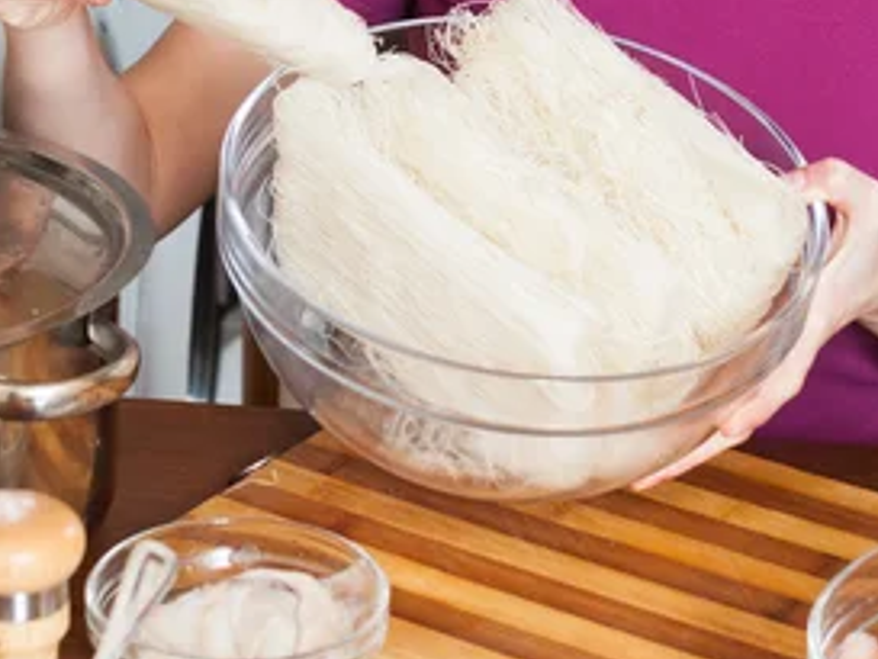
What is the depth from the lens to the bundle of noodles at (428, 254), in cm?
114.6
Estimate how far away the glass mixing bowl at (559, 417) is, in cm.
114.7
